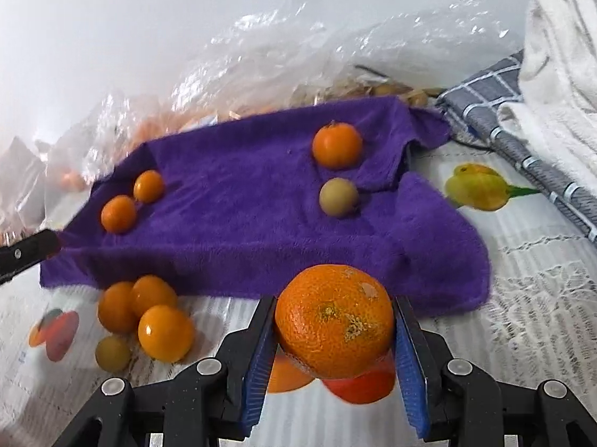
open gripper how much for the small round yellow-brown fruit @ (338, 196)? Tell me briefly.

Maybe 27mm.

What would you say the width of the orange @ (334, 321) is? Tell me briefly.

Just about 39mm.

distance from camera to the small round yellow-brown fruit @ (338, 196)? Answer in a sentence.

The camera is 221mm from the small round yellow-brown fruit @ (338, 196).

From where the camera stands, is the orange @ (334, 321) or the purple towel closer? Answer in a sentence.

I'd say the orange.

